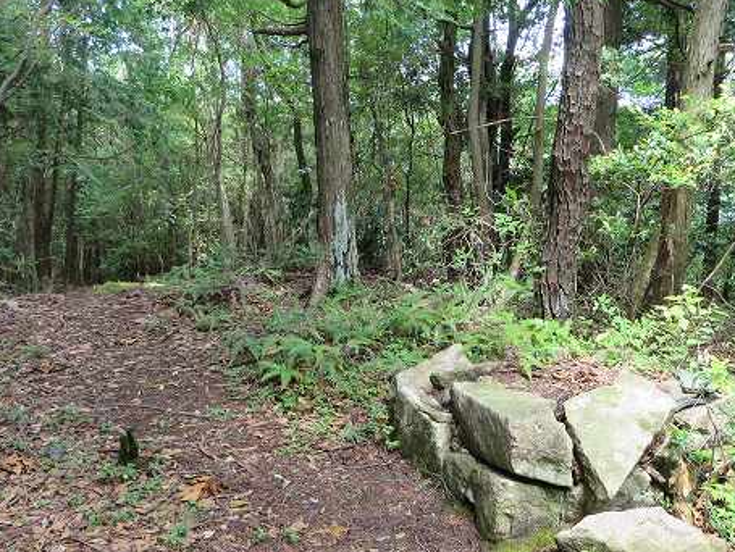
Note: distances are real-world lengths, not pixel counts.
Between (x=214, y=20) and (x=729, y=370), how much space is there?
32.7 feet

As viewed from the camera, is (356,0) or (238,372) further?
(356,0)

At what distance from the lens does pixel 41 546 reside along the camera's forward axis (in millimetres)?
3393

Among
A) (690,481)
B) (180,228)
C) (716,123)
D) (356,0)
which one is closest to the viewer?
(690,481)

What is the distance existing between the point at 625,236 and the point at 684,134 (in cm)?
202

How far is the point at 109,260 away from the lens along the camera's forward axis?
57.7 feet

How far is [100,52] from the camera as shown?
11.8 m

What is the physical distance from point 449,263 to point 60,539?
17.0ft

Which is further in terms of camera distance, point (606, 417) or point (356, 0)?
point (356, 0)

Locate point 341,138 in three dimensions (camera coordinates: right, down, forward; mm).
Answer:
(-341, -1753, 7550)

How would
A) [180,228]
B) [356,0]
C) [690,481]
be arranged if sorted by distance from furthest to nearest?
1. [180,228]
2. [356,0]
3. [690,481]

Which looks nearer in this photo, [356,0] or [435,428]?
[435,428]

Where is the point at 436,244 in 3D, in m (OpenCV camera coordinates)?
(0.92, -0.41, 7.93)

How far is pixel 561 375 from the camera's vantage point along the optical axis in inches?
182

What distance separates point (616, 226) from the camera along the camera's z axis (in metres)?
6.88

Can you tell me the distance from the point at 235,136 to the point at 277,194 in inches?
112

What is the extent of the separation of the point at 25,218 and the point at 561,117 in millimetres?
14055

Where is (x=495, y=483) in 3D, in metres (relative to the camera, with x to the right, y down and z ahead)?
(0.83, 1.36, 3.79)

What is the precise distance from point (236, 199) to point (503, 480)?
570 inches

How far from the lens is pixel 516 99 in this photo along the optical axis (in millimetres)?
11637

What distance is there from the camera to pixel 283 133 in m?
13.8

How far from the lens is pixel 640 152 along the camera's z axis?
223 inches

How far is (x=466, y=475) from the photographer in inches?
159
